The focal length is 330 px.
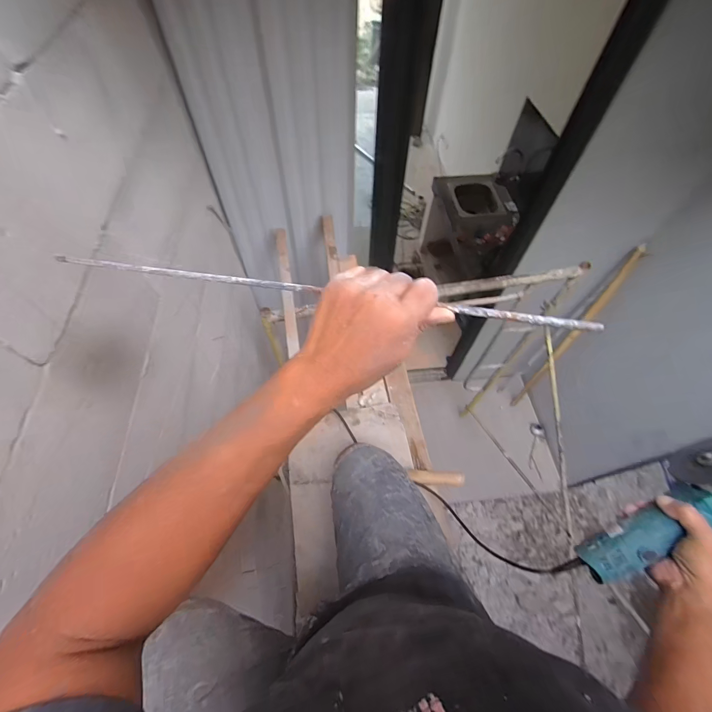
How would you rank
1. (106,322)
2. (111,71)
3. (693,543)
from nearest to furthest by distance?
(693,543), (106,322), (111,71)

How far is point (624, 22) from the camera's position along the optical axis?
1.057 meters

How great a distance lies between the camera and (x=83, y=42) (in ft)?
1.971

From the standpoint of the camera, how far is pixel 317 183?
1.237m

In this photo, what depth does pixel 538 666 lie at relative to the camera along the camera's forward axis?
0.227 meters

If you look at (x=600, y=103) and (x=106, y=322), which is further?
(x=600, y=103)

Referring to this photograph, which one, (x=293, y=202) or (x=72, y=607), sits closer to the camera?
(x=72, y=607)

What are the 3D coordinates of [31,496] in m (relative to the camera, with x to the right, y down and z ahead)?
(-0.404, 0.174, 0.415)

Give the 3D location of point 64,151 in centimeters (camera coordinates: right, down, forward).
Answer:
(-45.4, -31.8, 52.0)

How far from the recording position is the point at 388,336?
0.884 feet

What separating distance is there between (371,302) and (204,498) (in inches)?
7.55

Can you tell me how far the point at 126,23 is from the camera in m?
0.744

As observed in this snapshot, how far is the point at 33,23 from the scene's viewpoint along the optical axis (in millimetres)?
489

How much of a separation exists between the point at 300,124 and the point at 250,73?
18.2cm

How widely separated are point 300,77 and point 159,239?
2.129 feet

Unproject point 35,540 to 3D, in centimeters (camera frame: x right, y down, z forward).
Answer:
(-39.6, 22.8, 41.2)

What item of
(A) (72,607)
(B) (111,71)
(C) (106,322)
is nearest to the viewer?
(A) (72,607)

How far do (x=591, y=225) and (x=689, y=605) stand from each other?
4.801 feet

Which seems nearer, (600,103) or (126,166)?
(126,166)

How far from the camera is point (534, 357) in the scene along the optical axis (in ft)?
8.608

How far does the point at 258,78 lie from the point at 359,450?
1.095 meters

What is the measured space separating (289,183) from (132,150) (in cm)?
61.5

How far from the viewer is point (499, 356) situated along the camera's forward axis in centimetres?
191.3
